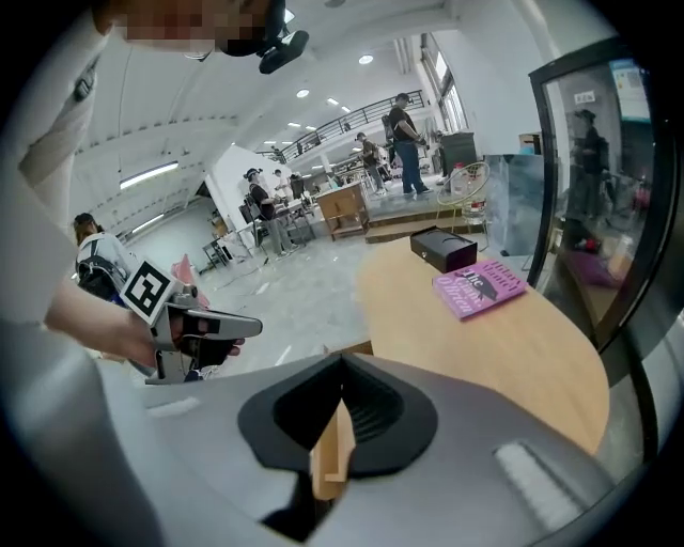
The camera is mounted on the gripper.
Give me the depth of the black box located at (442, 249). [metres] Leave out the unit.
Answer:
0.50
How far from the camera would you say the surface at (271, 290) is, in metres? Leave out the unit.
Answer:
1.91
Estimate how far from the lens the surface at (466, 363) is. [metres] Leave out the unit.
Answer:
0.25
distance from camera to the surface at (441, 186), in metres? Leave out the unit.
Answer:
2.74
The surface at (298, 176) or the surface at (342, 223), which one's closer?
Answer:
surface at (342, 223)
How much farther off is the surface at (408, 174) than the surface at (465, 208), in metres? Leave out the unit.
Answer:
1.08
